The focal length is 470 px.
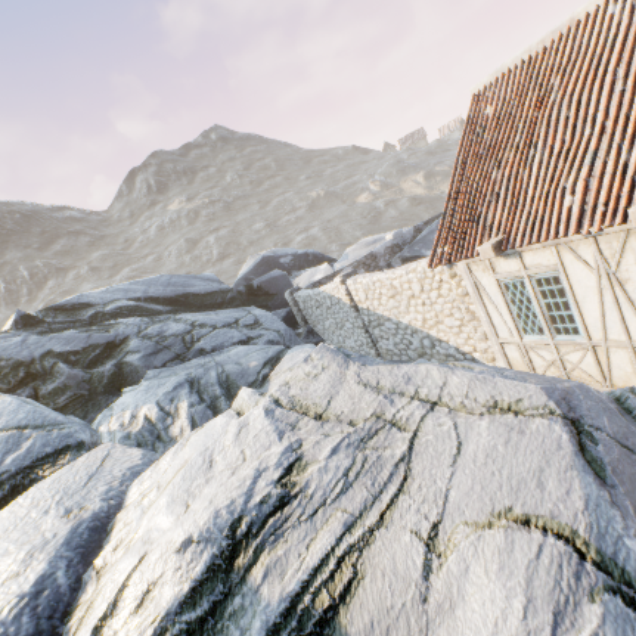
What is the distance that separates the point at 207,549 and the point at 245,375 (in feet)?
30.1

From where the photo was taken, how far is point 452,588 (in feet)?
8.43

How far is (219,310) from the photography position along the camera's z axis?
19.9 m

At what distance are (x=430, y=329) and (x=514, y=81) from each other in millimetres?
5943

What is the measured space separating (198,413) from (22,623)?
22.3ft

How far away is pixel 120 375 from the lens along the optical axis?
1602 centimetres

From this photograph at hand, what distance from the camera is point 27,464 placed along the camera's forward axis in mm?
7771

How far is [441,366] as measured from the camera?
13.8 feet

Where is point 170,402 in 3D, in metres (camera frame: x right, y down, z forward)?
(-3.58, 2.08, 11.49)

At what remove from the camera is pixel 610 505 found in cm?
238

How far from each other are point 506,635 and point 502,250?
731cm

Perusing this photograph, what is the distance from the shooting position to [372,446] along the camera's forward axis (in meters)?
3.75

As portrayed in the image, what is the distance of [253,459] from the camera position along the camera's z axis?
4237 millimetres

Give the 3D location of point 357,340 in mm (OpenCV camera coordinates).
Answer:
(1523, 878, 17693)

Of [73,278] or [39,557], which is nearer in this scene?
[39,557]

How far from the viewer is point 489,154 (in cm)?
998

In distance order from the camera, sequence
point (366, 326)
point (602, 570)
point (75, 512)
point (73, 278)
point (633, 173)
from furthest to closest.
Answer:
point (73, 278)
point (366, 326)
point (633, 173)
point (75, 512)
point (602, 570)

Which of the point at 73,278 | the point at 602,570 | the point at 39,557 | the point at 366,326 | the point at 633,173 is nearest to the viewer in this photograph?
the point at 602,570

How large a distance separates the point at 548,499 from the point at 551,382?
109cm

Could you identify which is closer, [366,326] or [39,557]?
[39,557]

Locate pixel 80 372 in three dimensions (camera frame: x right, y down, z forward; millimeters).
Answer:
(-7906, 1872, 15889)

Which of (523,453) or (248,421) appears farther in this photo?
(248,421)

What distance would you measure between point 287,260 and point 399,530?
29610mm
